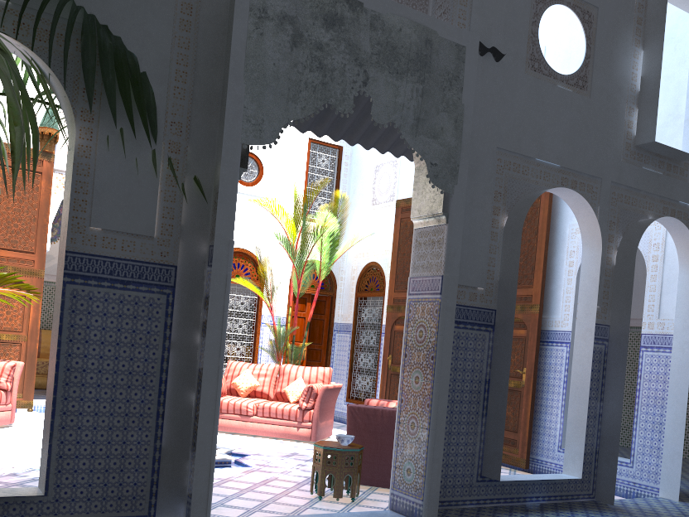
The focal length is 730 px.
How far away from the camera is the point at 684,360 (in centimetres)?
472

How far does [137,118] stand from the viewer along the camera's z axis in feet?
10.1

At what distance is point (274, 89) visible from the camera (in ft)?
10.1

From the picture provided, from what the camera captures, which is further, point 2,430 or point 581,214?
point 2,430

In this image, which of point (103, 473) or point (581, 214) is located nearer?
point (103, 473)

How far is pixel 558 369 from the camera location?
5736 mm

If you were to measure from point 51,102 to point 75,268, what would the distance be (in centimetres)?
62

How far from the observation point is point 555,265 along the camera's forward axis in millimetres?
5960

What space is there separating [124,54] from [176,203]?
61 cm

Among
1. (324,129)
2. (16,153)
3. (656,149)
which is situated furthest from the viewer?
(656,149)

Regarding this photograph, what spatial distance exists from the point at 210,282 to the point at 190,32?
1.10 metres

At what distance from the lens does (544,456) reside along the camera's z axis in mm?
5707

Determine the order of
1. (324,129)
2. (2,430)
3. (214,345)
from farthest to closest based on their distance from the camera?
(2,430)
(324,129)
(214,345)

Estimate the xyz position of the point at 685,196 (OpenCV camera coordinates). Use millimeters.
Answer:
(2301, -412, 4931)

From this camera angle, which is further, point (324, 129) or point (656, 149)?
point (656, 149)

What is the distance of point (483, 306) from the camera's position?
13.1ft

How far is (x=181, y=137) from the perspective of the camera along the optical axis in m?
3.18

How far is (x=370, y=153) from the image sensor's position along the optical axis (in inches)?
345

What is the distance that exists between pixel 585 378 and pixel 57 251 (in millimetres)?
7352

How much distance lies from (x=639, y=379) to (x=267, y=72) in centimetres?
353

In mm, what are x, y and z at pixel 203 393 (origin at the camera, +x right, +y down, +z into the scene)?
(-560, 537, 2847)

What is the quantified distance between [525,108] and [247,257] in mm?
4704

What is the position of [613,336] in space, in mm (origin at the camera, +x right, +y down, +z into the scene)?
(1682, 488, 4474)
